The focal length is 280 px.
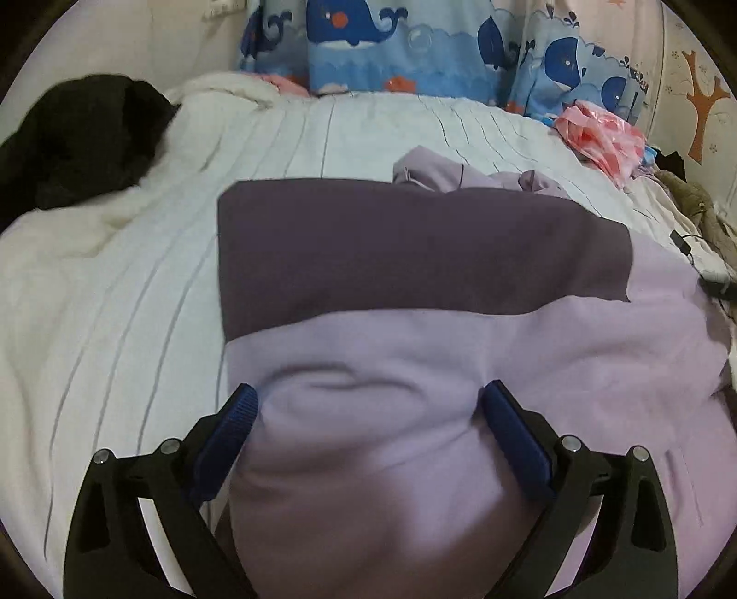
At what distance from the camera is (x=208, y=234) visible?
27.5 centimetres

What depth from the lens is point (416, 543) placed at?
0.072m

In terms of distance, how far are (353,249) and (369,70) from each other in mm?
838

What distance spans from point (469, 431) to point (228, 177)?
46.9cm

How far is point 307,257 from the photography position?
0.464 feet

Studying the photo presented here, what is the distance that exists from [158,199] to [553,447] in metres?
0.525

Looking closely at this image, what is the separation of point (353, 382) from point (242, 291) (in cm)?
7.7

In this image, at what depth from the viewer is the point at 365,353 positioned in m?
0.121

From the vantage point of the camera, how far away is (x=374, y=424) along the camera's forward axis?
0.105 m

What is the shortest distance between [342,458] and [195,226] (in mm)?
317

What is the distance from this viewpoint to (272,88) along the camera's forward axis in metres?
0.574

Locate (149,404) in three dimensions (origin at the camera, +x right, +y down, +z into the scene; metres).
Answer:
(-0.150, 0.065, 0.141)

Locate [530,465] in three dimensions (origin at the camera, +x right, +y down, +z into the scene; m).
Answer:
(0.051, 0.049, 0.069)

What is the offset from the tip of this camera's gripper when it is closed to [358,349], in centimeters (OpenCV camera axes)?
(-0.5, -1.7, -0.9)

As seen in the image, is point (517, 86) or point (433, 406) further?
point (517, 86)

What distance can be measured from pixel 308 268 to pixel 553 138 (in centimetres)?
80.7

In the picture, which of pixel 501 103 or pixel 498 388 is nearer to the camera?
pixel 498 388

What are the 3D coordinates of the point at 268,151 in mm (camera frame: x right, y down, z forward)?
(-185, -286, 434)

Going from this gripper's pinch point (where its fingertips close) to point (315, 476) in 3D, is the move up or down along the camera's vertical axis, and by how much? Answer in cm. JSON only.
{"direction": "down", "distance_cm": 2.9}

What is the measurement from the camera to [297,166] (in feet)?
1.297

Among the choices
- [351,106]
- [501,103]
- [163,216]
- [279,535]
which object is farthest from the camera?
[501,103]

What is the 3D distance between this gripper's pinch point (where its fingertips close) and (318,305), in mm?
45

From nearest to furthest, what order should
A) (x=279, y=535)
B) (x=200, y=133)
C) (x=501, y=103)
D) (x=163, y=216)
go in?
(x=279, y=535) < (x=163, y=216) < (x=200, y=133) < (x=501, y=103)

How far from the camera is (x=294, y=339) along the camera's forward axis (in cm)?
12.7

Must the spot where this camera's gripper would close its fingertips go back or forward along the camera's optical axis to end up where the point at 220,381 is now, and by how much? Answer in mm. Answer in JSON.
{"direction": "forward", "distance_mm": 31}

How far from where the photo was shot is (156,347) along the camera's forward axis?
0.562ft

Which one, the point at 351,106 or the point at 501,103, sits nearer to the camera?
the point at 351,106
